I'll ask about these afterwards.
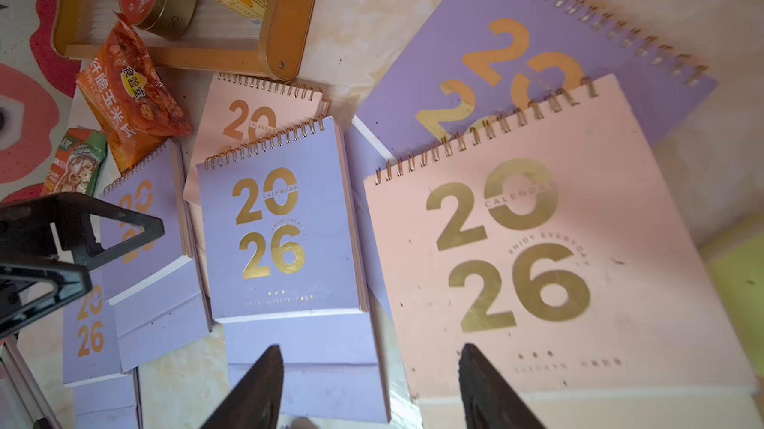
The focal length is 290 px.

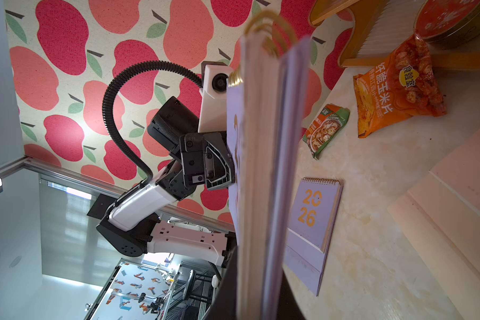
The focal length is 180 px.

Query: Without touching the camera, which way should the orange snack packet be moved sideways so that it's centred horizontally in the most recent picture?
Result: left
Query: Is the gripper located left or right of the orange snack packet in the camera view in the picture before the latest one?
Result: right
